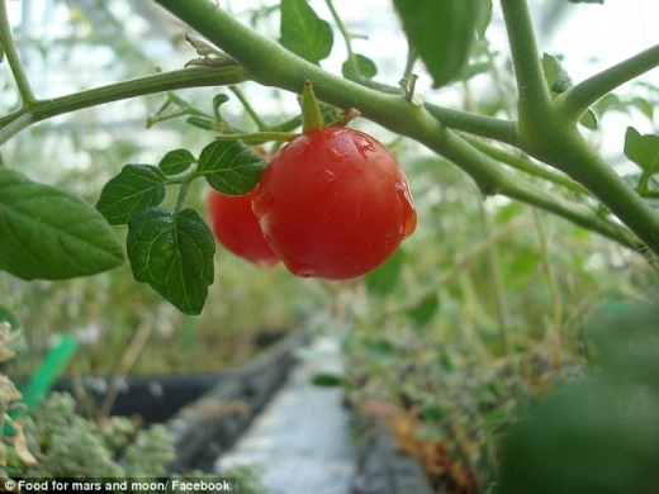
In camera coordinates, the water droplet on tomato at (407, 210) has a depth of 16.0 cm.
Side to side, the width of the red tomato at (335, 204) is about 2.6 cm.
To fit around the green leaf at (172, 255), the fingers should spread 1.5 cm.
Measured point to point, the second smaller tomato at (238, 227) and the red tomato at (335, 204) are 3.7 cm apart.
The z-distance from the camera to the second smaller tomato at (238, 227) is 18.3 cm.
